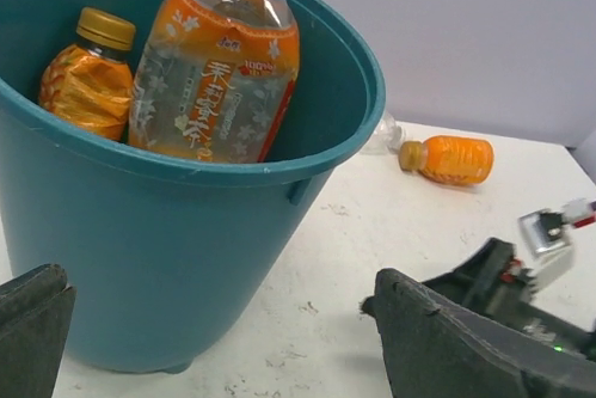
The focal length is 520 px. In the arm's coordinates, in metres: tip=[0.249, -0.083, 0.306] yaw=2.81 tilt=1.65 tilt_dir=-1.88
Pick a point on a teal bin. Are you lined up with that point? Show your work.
Teal bin: at (164, 228)
Spot straight below the gripper: below the image
Gap right in the image ≈ -0.012 m
Gap up in the image ≈ 0.083 m
Image right, in the arm's axes = (cos(yaw), sin(yaw)) = (cos(2.81), sin(2.81)) = (-0.946, 0.326)
Image up, in the arm's axes = (-sin(yaw), cos(yaw)) = (-0.326, -0.946)
Move = gap right · image right + gap up · image up = -0.012 · (-0.946, 0.326) + 0.083 · (-0.326, -0.946) = (-0.016, -0.082) m
Goal = tip + move = (0.249, -0.083) + (-0.016, -0.082) = (0.233, -0.165) m
Length of the move = √((-0.016)² + (-0.082)²) = 0.084 m
Lined up (within 0.02 m)? 0.084 ≥ 0.02, so no
